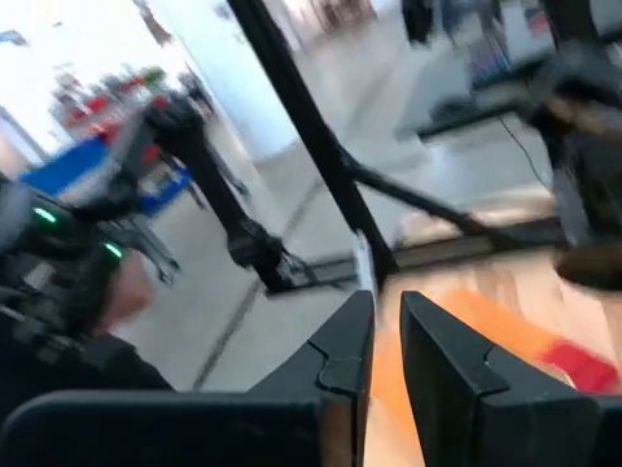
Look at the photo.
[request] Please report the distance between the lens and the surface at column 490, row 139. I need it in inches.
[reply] 116.3 inches
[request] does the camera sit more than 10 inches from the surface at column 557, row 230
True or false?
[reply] true
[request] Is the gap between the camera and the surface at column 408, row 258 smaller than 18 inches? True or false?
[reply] false
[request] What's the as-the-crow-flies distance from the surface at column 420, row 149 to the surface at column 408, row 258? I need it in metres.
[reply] 2.810 metres
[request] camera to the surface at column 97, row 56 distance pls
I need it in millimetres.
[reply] 5065 millimetres
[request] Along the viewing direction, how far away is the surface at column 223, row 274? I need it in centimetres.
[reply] 326.4 centimetres
